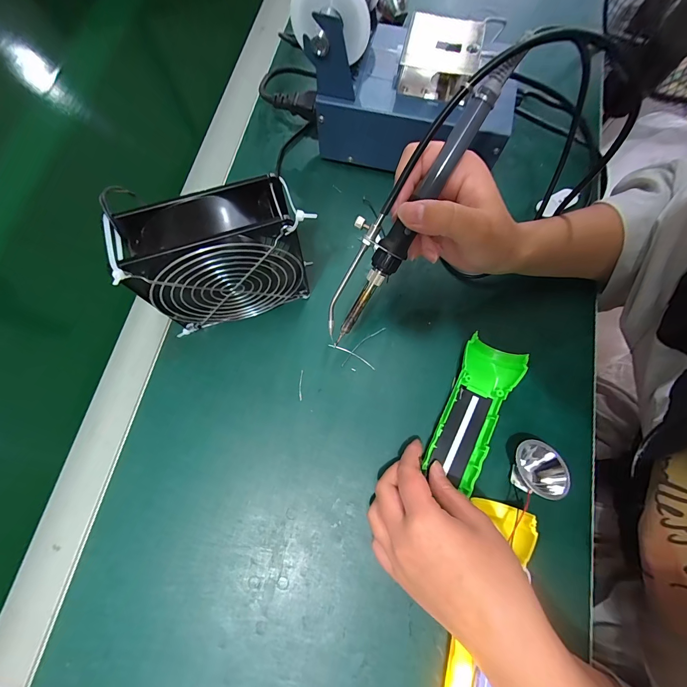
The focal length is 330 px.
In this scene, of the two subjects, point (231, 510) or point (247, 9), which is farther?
point (247, 9)

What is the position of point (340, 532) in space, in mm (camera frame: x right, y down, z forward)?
(-3, 156, 272)

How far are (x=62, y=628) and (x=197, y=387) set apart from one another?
200 millimetres

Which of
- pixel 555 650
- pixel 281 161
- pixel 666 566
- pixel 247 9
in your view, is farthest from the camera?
pixel 247 9

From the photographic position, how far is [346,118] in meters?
0.313

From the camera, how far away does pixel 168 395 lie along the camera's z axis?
0.972ft

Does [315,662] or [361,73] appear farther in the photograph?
[361,73]

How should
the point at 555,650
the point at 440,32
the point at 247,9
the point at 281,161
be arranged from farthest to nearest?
the point at 247,9 → the point at 281,161 → the point at 440,32 → the point at 555,650

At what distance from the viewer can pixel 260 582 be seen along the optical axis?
0.263 m

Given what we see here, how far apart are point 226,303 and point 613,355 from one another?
915 mm

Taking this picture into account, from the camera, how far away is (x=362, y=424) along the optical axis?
29.9 cm

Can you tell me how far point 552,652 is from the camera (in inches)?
7.13

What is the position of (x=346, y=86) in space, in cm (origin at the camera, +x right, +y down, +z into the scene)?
(0.3, -22.4, 28.9)

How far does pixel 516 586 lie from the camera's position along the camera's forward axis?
7.65 inches

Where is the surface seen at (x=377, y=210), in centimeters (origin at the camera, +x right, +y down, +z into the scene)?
(3.7, -14.3, 35.5)

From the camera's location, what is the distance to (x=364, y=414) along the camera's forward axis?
0.301 m

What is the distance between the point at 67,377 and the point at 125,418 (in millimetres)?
524

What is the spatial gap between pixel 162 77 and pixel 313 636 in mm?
1097

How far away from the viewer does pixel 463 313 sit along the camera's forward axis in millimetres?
324

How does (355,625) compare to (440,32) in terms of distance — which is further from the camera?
(440,32)

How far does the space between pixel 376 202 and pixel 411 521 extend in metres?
0.300

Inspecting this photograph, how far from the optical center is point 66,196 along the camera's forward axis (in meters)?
0.656

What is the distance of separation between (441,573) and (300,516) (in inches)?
4.78
